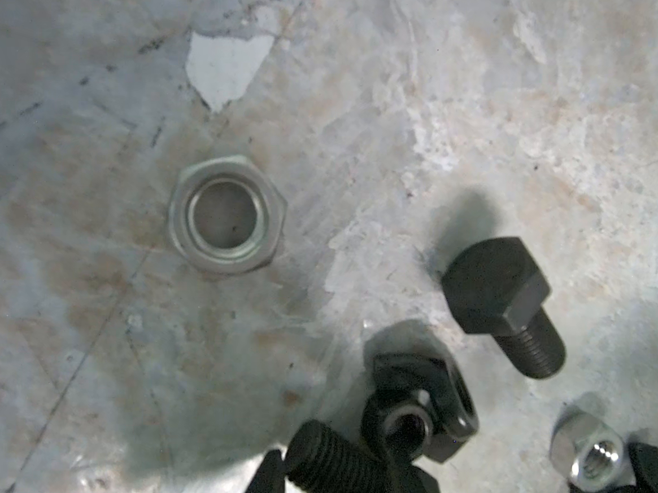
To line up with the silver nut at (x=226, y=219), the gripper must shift left.
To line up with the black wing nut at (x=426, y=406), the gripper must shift right.
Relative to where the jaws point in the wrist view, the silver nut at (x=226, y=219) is 5 centimetres up.
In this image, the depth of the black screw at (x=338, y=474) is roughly 9 centimetres.
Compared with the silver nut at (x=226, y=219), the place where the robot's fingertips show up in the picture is lower.
